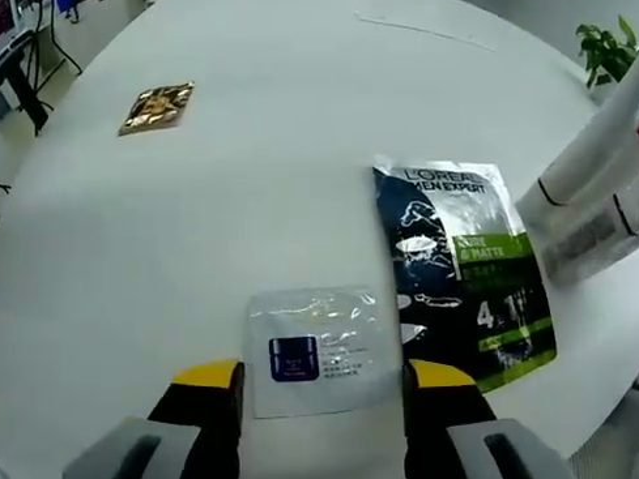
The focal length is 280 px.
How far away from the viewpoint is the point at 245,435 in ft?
0.35

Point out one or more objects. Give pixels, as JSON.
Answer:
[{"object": "clear sachet", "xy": [318, 349]}]

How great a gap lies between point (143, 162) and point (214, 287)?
0.391 feet

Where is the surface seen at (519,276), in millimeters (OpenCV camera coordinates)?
(133, 24, 148)

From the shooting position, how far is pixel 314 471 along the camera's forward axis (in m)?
0.10

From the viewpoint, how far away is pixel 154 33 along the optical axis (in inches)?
11.69

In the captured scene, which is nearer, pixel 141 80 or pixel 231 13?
pixel 141 80

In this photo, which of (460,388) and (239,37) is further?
(239,37)

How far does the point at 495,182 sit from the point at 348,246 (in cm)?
13.6

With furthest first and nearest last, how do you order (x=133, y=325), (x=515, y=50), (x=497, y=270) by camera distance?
1. (x=515, y=50)
2. (x=497, y=270)
3. (x=133, y=325)

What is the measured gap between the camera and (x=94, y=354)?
0.366ft

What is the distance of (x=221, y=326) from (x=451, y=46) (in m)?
0.48

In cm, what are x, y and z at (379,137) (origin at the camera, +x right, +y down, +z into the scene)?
(4.6, -7.7, 19.6)

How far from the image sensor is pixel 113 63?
0.26m

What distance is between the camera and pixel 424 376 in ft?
0.28

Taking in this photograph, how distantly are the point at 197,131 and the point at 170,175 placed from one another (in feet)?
0.15

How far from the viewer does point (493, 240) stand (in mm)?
157

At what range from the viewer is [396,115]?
21.2 centimetres
